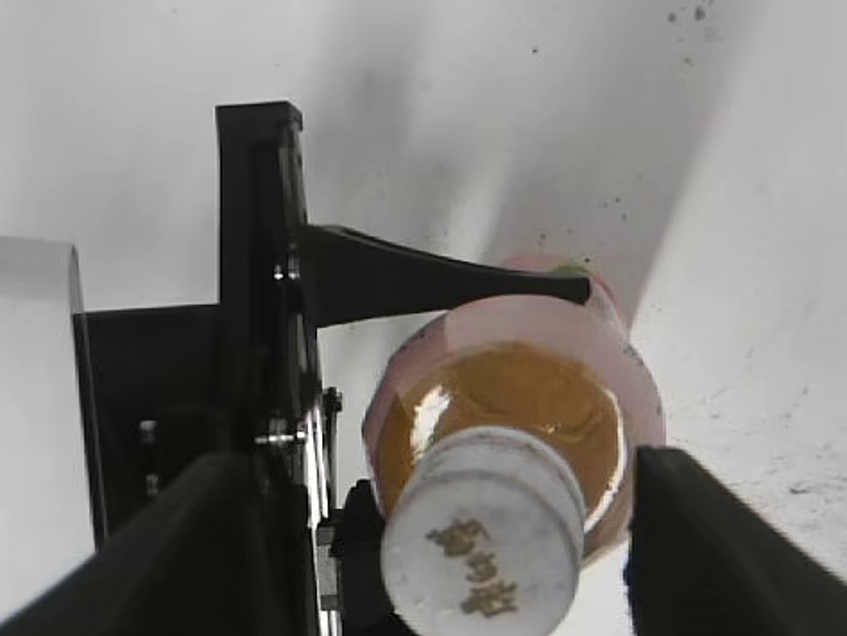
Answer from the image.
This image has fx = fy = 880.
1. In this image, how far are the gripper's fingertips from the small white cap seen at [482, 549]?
1.4 centimeters
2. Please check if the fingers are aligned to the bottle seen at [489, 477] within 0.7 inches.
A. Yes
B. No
A.
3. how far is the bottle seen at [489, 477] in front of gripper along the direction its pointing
1.0 centimeters
